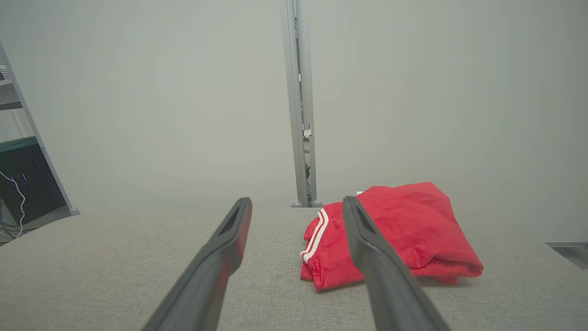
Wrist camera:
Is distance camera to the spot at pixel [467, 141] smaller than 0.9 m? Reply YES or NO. YES
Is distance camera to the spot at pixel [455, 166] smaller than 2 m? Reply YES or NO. YES
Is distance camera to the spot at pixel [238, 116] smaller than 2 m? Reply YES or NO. YES
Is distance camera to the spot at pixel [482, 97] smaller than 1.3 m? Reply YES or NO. YES
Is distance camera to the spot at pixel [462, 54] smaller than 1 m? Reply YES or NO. YES
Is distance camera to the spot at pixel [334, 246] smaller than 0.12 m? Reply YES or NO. NO
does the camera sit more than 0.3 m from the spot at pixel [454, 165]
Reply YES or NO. YES
